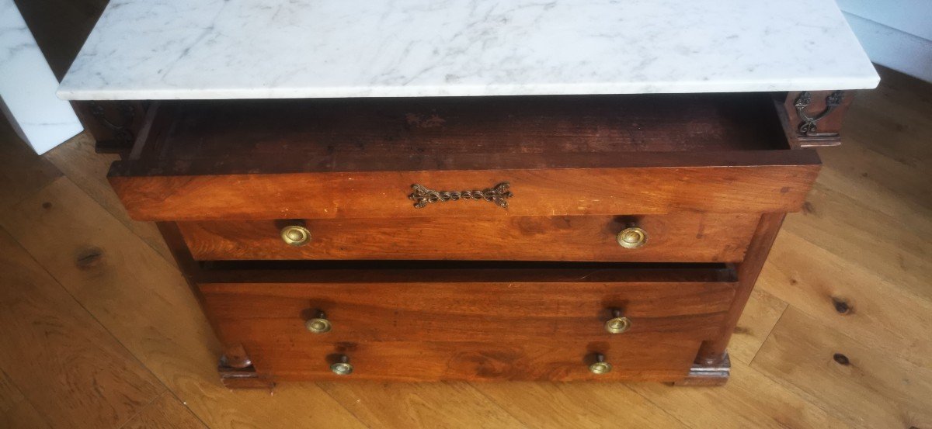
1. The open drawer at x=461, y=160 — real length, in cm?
Approximately 86.6 cm.
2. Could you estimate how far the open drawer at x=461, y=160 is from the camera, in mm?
Looks like 1238 mm.
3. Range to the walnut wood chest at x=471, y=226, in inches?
It's roughly 53.6 in from the lens.
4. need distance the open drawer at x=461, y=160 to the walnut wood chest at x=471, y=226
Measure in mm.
About 148 mm.
